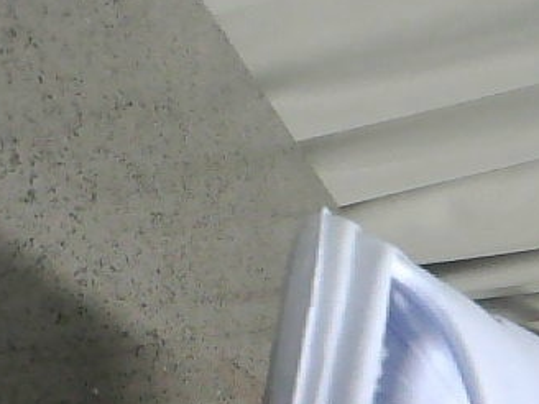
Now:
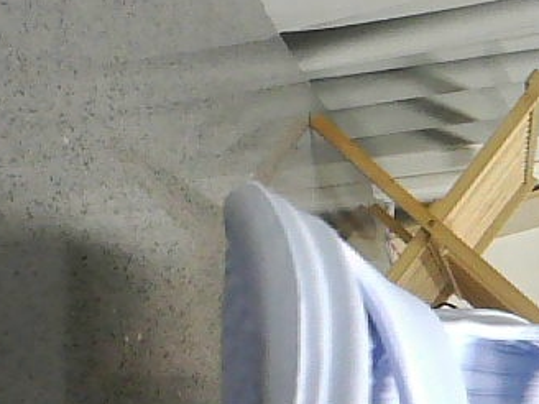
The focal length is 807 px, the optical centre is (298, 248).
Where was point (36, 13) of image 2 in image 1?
[208, 293]
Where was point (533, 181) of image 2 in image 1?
out of view
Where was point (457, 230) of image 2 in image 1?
out of view
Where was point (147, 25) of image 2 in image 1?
[282, 287]
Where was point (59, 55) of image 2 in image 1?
[222, 323]
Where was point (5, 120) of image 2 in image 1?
[185, 383]
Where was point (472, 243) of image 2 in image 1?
out of view
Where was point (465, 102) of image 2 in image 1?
out of view
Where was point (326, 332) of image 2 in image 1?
moved
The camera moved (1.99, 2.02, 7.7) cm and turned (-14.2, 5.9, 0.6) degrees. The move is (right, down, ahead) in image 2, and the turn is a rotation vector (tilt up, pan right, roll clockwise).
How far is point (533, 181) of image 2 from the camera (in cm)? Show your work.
Match in image 1: out of view, so can't triangulate
Depth by eye ≈ 142.3 cm
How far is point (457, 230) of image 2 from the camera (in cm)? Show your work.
Match in image 1: out of view, so can't triangulate
Depth by eye ≈ 102.3 cm
